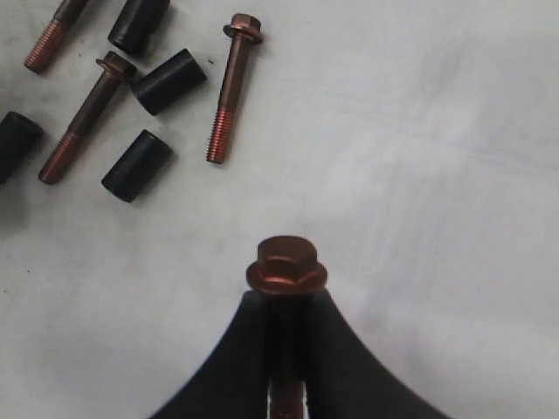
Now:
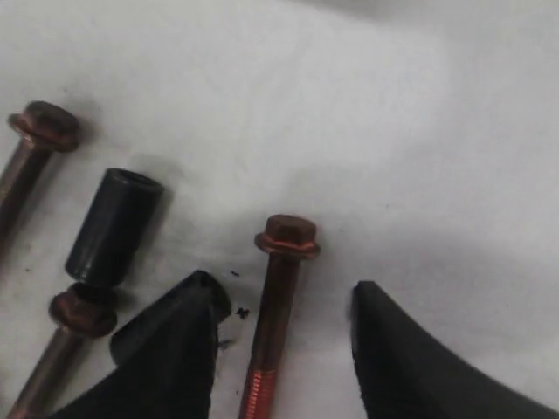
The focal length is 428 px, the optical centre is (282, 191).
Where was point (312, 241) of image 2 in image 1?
[257, 29]
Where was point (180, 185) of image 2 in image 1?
[181, 4]
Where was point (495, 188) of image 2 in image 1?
out of view
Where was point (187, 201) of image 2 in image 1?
[184, 14]
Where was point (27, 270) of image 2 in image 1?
[79, 54]
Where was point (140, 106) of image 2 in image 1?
out of view
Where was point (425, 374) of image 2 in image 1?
on the gripper
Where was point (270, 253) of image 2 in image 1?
[232, 36]
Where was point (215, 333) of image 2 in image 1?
on the gripper
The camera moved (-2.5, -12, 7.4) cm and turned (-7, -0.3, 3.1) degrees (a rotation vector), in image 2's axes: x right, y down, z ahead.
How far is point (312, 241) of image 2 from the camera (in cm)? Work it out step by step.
Same point in image 1: (257, 29)
Lens distortion: small
Without the rotation = (257, 29) rotated by (7, 0.3, -3.1) degrees = (247, -32)
Disparity in y = -32 - 241 = -273 px
Pixels from centre = -32 - 191 = -223 px
Depth = (focal length * move down - pixels from centre * move ahead) / disparity = (428 * (-12) - (-223) * 7.4) / (-273) = (-5136 - (-1650.2)) / (-273) = -3485.8 / (-273) = 12.8 cm
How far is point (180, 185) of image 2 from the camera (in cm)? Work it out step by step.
Same point in image 1: (181, 4)
Lens distortion: small
Without the rotation = (181, 4) rotated by (7, 0.3, -3.1) degrees = (165, -56)
Disparity in y = -56 - 185 = -241 px
Pixels from centre = -56 - 191 = -247 px
Depth = (focal length * move down - pixels from centre * move ahead) / disparity = (428 * (-12) - (-247) * 7.4) / (-241) = (-5136 - (-1827.8)) / (-241) = -3308.2 / (-241) = 13.7 cm
